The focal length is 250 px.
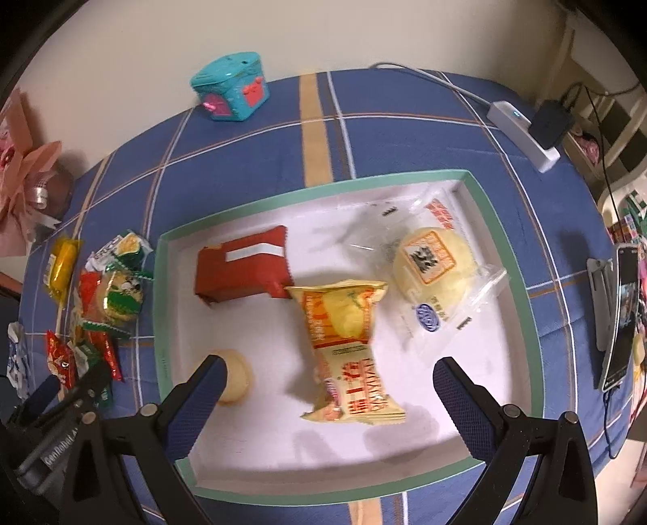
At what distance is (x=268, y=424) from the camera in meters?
0.164

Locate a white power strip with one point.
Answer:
(525, 133)

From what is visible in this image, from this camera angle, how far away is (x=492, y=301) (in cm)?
17.4

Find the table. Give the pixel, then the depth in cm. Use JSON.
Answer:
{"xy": [404, 133], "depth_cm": 23.1}

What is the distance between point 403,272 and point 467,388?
3.55 inches

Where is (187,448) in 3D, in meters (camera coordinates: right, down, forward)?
(-0.047, 0.055, 0.060)

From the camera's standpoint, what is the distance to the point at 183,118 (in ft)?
0.961

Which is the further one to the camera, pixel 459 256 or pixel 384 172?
pixel 384 172

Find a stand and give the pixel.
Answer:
(599, 307)

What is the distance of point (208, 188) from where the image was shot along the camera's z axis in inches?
9.09

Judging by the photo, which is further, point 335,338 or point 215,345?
point 215,345

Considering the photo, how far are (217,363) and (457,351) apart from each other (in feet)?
0.537

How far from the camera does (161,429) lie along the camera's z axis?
53mm

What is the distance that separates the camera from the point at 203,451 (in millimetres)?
159

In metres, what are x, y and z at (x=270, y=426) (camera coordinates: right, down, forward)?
(-0.043, 0.108, 0.164)

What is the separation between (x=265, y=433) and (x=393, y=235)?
17.8 cm

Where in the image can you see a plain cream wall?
[133, 44]

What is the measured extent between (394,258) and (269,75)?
36.7 centimetres

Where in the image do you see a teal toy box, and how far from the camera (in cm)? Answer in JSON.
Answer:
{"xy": [232, 87], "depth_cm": 21.2}

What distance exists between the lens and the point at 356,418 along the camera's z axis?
0.437ft

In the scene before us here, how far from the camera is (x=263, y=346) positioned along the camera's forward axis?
0.595 feet
